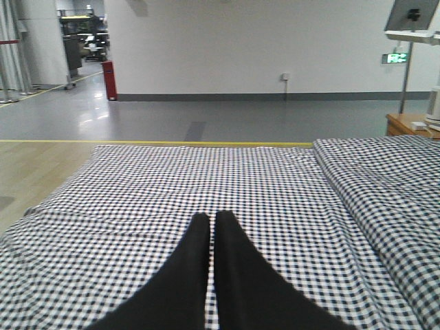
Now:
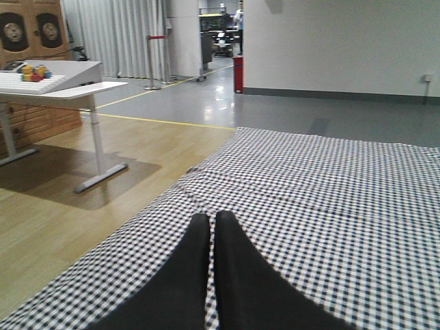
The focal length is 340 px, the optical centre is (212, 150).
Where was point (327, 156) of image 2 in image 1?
[193, 170]
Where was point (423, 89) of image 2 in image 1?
[283, 87]
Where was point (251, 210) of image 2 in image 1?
[99, 260]
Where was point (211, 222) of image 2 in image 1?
[41, 290]
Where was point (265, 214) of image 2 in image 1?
[116, 261]
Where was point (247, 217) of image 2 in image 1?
[93, 272]
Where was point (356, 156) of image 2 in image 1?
[222, 166]
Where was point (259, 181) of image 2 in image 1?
[115, 215]
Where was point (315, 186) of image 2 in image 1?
[178, 211]
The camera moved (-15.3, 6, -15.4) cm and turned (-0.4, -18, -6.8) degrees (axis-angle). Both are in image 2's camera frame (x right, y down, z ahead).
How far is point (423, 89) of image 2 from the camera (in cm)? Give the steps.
Match in image 1: (283, 87)
Lens distortion: small
Corrected for the turn = (283, 87) rotated by (0.4, 18, 6.8) degrees = (415, 93)
Shift in x = 415 - 423 = -8 px, too small to triangulate
Depth by eye ≈ 416.1 cm
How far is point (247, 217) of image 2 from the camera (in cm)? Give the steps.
Match in image 1: (93, 272)
Lens distortion: small
Corrected for the turn = (93, 272) rotated by (0.4, 18, 6.8) degrees = (192, 254)
Shift in x = 192 - 247 = -55 px
Pixels from centre = 192 - 212 = -20 px
Depth = (focal length · move right - pixels from centre · move ahead) / shift = (340 · (-15.3) - (-20) · (-15.4)) / (-55) = (-5202 - 308) / (-55) = -5510 / (-55) = 100.2 cm
